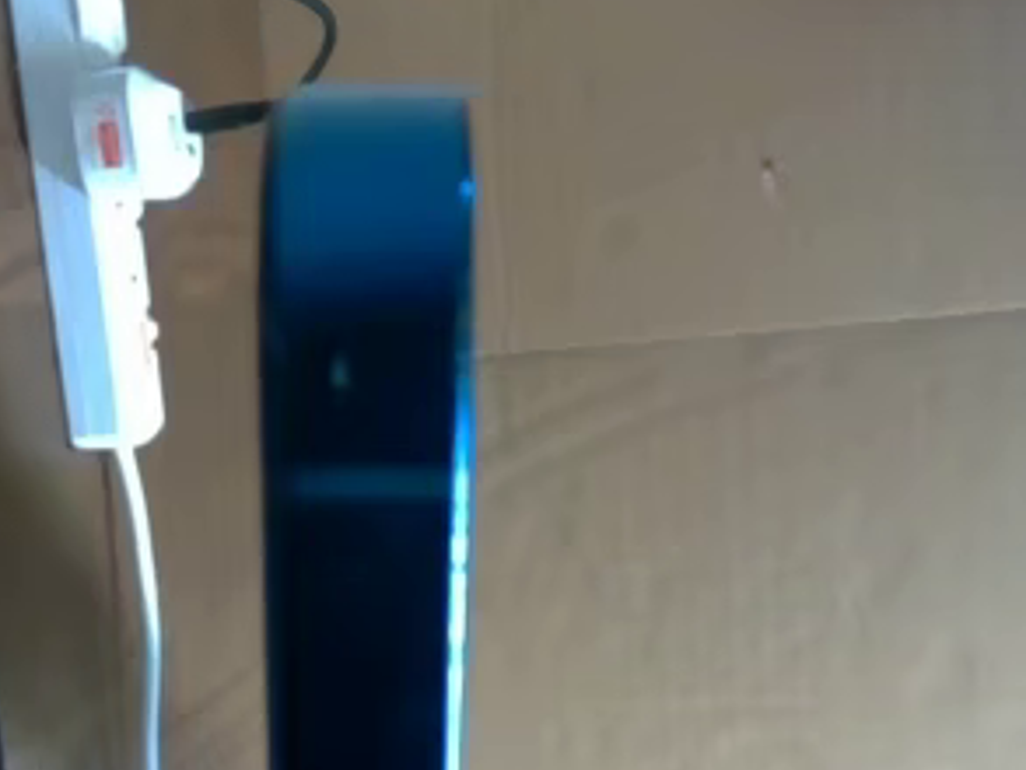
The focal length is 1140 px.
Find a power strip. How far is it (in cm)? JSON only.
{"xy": [103, 113], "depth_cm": 44.0}
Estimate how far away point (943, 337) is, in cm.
82.7
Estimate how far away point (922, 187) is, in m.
0.81
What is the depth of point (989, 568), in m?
0.85
